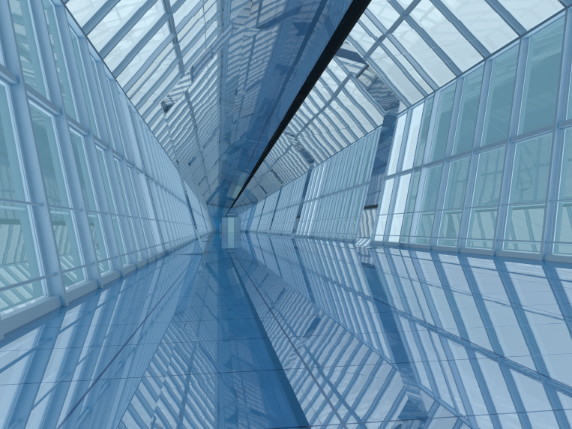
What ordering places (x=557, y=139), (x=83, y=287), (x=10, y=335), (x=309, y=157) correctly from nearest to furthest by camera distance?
(x=10, y=335)
(x=83, y=287)
(x=557, y=139)
(x=309, y=157)

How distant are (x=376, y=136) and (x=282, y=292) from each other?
20.9 metres

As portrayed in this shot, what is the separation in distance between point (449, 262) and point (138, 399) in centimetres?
918

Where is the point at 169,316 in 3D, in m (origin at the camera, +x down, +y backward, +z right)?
(0.77, -5.70, -0.94)

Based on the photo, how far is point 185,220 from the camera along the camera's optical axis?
19.3 metres

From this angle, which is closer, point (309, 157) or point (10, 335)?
point (10, 335)

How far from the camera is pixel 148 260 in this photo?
14.7m

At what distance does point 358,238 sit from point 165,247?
6002 mm

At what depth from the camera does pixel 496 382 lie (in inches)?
124

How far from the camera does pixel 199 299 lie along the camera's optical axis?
22.9 ft

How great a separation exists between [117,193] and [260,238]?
91.7 ft

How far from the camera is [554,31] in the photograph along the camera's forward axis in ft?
124

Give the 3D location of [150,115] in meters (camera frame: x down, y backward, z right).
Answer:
(-2.83, -19.21, -4.07)

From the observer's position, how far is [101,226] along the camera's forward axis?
115 ft

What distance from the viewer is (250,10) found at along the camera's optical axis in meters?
9.44

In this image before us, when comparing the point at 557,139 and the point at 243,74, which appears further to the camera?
the point at 243,74

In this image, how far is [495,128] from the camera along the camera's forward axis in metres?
35.1

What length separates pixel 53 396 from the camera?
3.16 meters

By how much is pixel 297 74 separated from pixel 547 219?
17.4 feet

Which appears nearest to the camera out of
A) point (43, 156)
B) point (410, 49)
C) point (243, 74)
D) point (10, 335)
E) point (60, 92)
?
point (10, 335)

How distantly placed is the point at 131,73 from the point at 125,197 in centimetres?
828

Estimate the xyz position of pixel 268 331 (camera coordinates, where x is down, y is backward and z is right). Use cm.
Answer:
(73, -479, -12)
